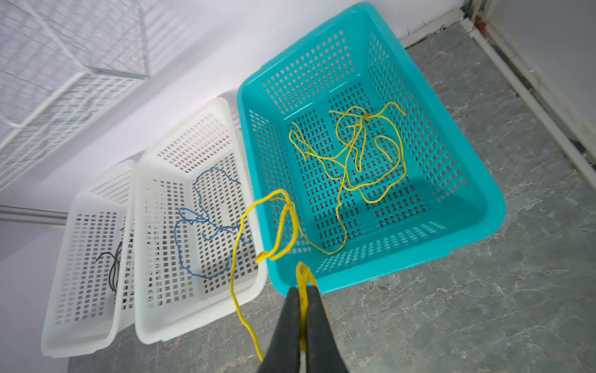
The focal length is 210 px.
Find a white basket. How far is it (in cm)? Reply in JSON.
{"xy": [181, 301], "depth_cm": 39.4}
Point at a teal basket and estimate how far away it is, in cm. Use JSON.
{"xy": [350, 65], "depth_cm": 39.2}
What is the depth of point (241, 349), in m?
0.368
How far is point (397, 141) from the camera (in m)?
0.344
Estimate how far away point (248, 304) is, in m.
0.383
